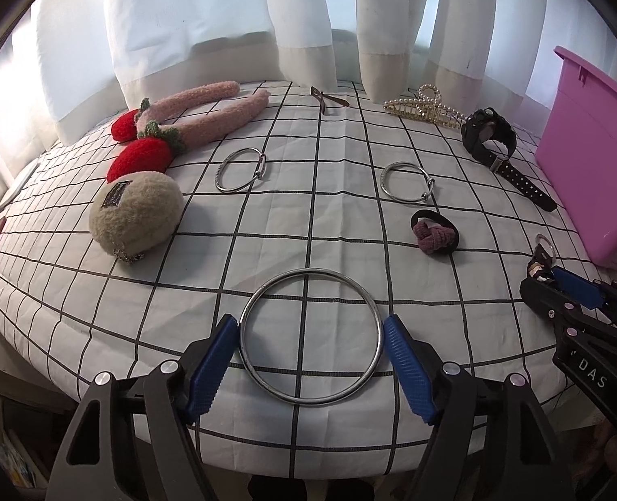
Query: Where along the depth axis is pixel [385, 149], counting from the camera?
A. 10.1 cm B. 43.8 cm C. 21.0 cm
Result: C
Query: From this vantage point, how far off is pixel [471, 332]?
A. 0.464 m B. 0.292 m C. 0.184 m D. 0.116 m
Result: D
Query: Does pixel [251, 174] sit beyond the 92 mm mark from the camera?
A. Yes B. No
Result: A
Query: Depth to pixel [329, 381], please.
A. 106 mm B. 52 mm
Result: A
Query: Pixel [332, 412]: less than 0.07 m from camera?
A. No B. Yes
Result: A
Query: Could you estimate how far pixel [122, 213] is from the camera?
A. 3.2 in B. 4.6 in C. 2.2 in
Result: B
